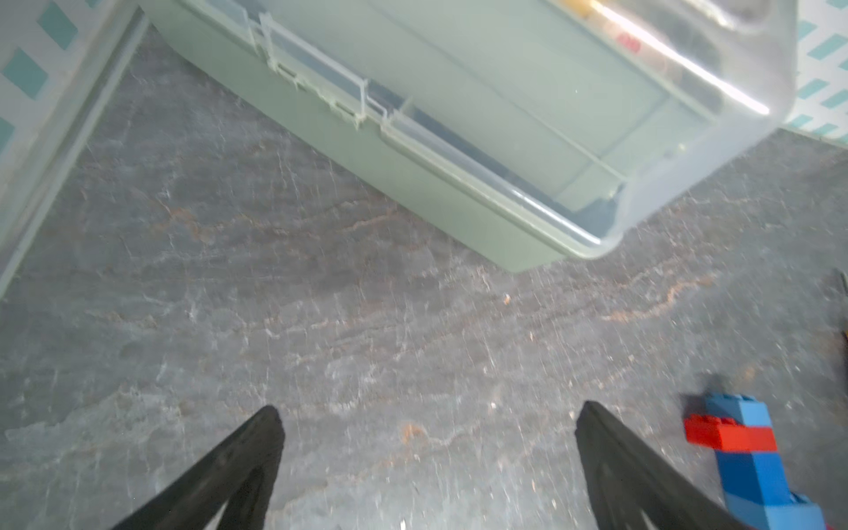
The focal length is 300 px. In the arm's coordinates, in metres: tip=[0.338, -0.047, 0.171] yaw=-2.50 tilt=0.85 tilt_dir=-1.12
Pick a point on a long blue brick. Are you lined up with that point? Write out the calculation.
Long blue brick: pixel (752, 473)
Spot straight below the gripper: (385, 395)
Error right in the image: about 0.330 m
Error up in the image: about -0.066 m
Image right, in the arm's axes = (cos(yaw), sin(yaw)) = (cos(-2.50), sin(-2.50)) = (-0.801, -0.598)
Image up, in the arm's axes = (-sin(yaw), cos(yaw)) = (0.598, -0.801)
Move = error right * image right + error up * image up = 0.330 * (-0.801, -0.598) + (-0.066) * (0.598, -0.801) = (-0.304, -0.144) m
Goal = tip + move = (0.338, -0.047) + (-0.304, -0.144) = (0.034, -0.191) m
Distance to move = sqrt((-0.304)^2 + (-0.144)^2) = 0.336 m
Lined up (within 0.02 m)? 0.336 >= 0.02, so no
